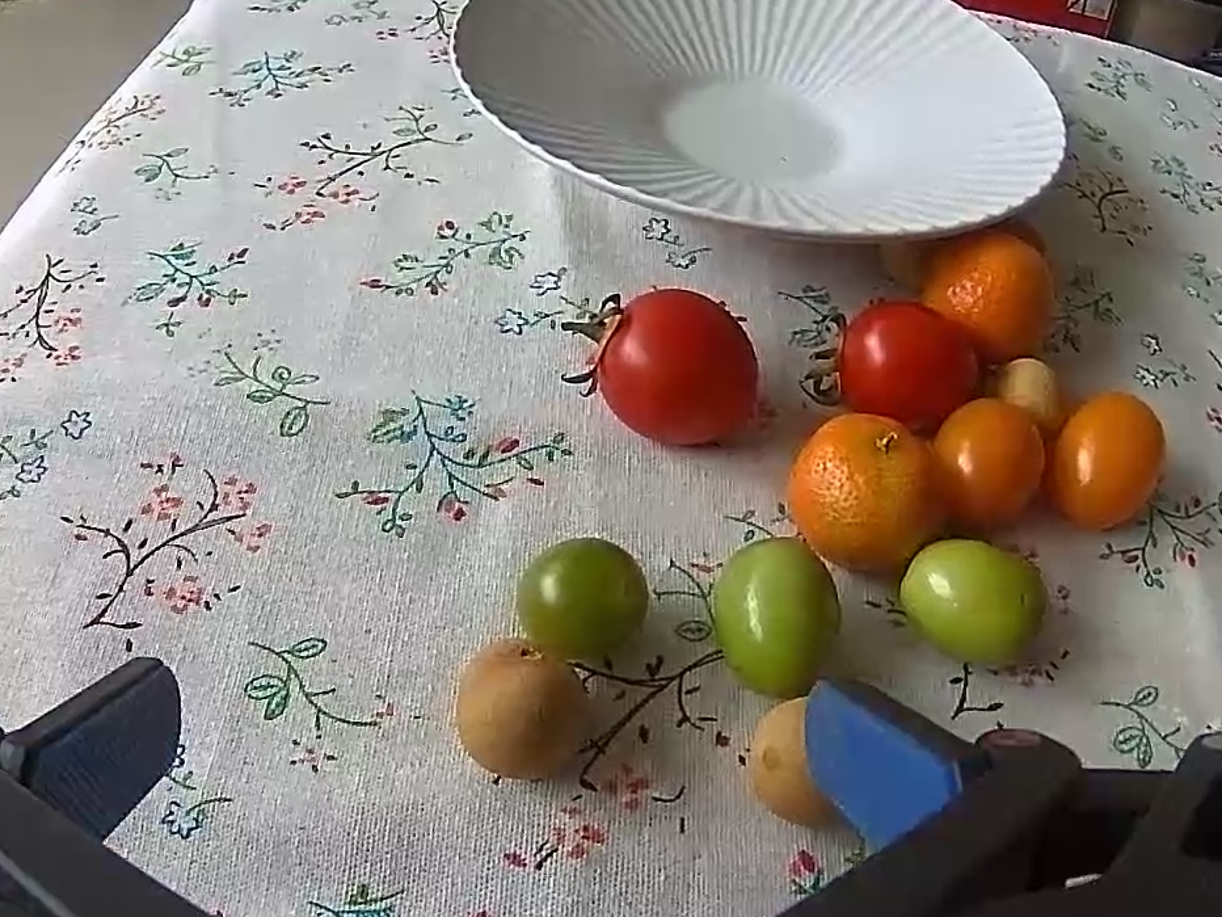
If this photo were rotated 180 degrees, would the red tomato seen at (911,365) end up to the right or left of the small brown fruit seen at (518,702)?
Answer: left
Cutting the print down the middle and keeping only the left piece, would you still have most of the red tomato seen at (911,365)?
Answer: no
If the image were displayed upside down on a monitor, which of the red tomato seen at (911,365) or the small brown fruit seen at (518,702) would a viewer see further up the screen?
Answer: the small brown fruit
